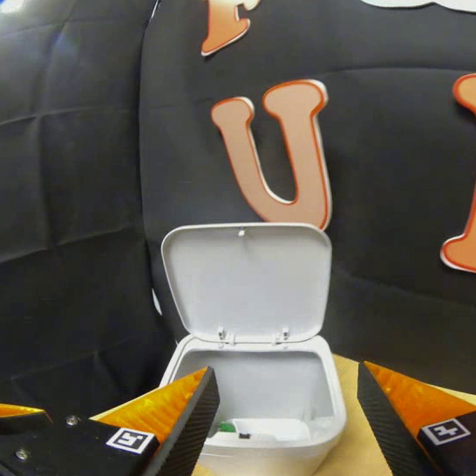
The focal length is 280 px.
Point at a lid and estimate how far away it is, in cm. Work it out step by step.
Position in the image: (246, 268)
Edges: (168, 282), (328, 282)
Size in pixels = 328 - 168 = 160 px
Actual size ≈ 21.5 cm
Distance = focal length · actual size / size in pixels = 280 · 21.5 / 160 = 37.6 cm
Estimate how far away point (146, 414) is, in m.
0.09
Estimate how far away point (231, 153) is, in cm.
55.0
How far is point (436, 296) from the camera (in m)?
0.41
